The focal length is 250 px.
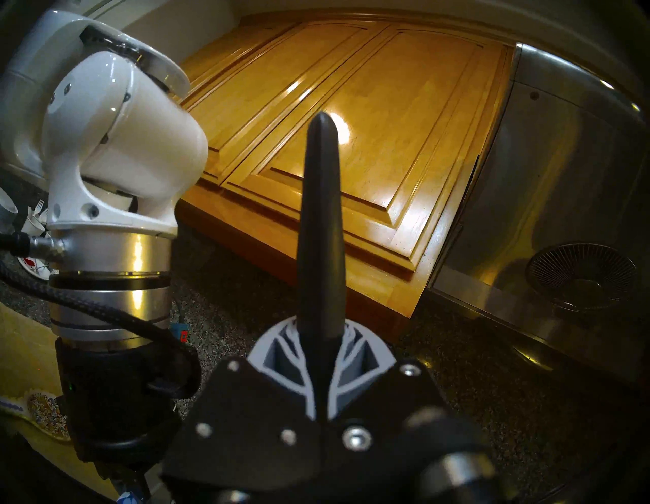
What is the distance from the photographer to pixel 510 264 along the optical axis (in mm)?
433

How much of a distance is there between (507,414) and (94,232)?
2.384 feet

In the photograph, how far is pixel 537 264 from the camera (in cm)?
38.6

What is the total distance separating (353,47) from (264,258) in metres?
0.71

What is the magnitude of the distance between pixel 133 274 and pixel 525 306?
0.67m

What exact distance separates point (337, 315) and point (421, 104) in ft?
1.90

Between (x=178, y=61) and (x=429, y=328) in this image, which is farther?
(x=178, y=61)

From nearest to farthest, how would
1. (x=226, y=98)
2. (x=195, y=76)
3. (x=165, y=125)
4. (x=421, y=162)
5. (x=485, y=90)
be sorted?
(x=165, y=125) < (x=421, y=162) < (x=485, y=90) < (x=226, y=98) < (x=195, y=76)

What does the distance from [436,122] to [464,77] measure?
0.22 metres

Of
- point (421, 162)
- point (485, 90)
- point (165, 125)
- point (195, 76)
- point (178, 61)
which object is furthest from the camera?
point (178, 61)

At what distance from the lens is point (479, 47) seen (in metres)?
0.62

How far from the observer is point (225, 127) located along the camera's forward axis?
1.962 feet

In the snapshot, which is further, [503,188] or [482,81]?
[482,81]

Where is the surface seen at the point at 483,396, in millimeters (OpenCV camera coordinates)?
(359, 323, 480)

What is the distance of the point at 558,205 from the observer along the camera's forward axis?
287mm

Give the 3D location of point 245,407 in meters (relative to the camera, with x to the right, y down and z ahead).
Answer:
(-0.020, 0.042, 0.062)

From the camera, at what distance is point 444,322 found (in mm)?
572

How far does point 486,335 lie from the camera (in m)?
0.54

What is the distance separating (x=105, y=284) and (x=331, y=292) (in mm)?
116

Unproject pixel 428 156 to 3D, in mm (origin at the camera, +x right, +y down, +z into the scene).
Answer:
(196, -171, 434)

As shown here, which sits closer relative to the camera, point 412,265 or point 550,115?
point 550,115

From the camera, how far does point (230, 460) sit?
0.05 metres

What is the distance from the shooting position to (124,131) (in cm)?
11.3
